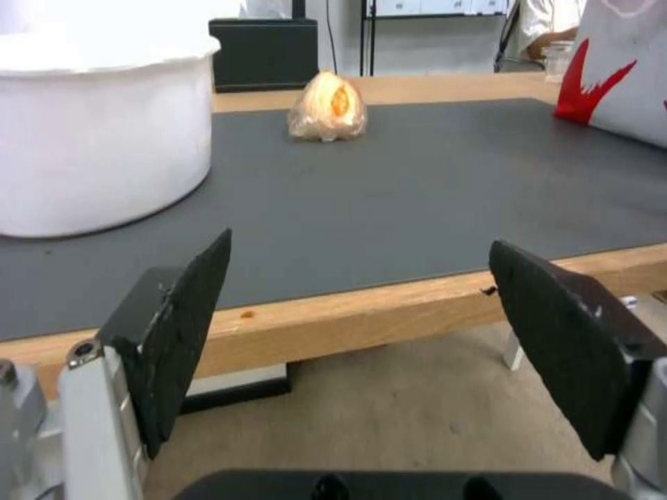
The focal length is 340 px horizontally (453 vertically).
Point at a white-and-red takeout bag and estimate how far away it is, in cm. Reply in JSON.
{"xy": [618, 76], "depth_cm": 42.5}
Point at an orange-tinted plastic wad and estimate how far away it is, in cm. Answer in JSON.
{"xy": [328, 106], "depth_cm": 41.8}
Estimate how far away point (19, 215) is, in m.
0.254
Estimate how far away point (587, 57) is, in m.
0.462
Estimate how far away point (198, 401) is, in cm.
111.2
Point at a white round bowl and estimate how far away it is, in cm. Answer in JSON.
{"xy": [96, 132], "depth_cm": 23.8}
